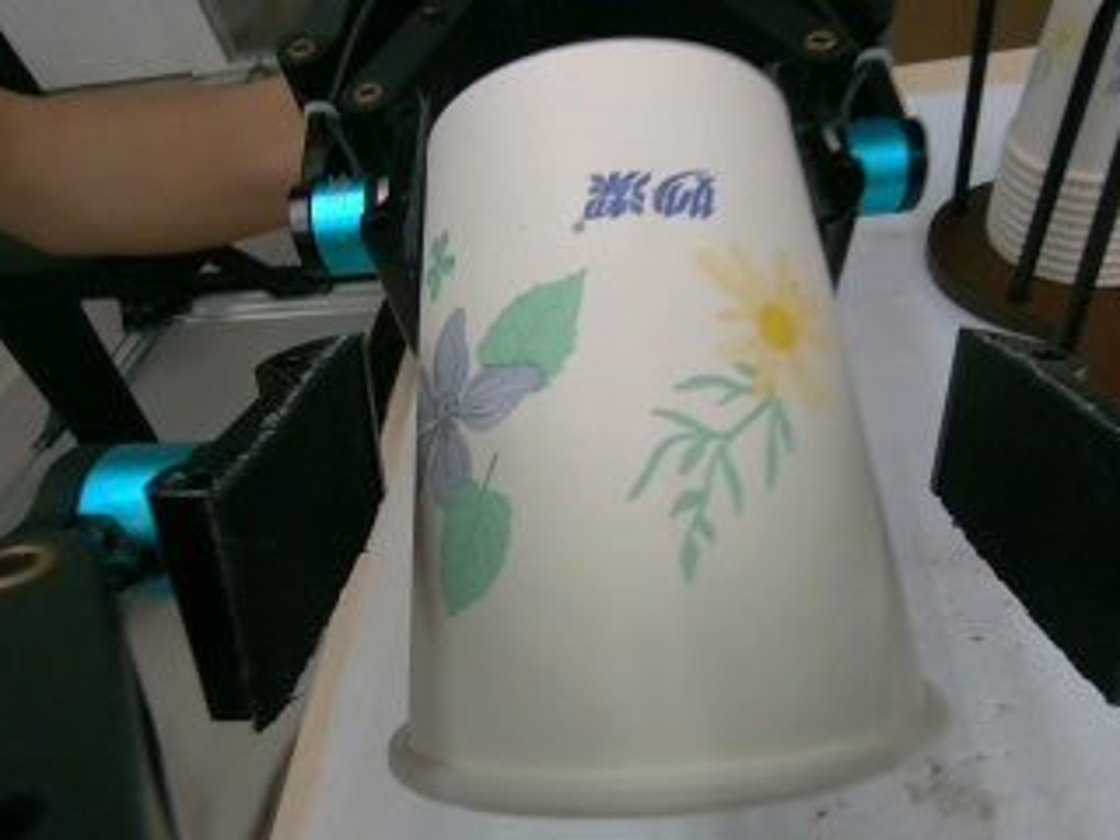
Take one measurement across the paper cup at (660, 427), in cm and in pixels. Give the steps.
Real span ≈ 5.0 cm
Opposite edges: (421, 427), (859, 427)
Apparent span = 859 - 421 = 438 px
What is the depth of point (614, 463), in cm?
7.4
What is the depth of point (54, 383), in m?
0.538
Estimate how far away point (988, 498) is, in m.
0.097
